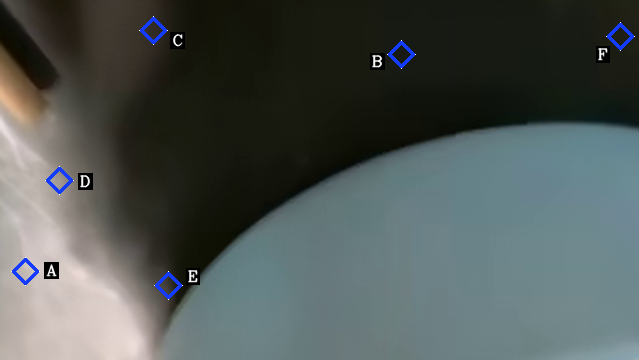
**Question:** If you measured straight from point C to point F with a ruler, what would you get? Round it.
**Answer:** They're about 2 inches apart.

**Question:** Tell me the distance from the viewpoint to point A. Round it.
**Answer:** Looks like 4 inches.

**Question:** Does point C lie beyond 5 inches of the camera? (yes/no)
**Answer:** No

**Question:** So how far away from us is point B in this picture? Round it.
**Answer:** Depth: 4 inches.

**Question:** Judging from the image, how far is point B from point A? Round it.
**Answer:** Somewhere around 2 inches.

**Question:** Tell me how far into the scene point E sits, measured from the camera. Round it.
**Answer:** Maybe 4 inches.

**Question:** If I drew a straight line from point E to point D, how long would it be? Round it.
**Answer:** Somewhere around 1 inch.

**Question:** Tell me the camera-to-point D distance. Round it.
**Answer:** About 4 inches.

